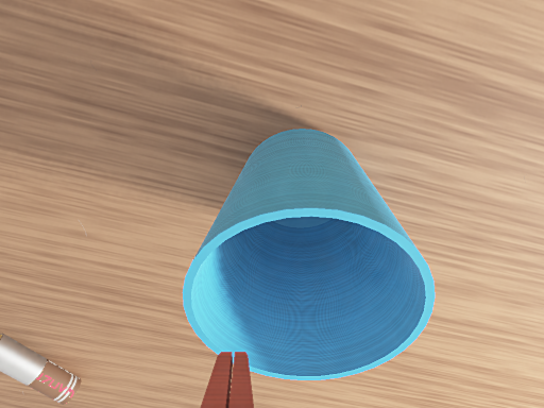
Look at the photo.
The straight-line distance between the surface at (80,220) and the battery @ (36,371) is 14.4 centimeters.
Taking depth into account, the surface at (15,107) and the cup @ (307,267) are 16.3 centimeters apart.
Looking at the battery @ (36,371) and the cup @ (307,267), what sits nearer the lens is the cup.
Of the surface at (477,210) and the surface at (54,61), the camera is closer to the surface at (54,61).
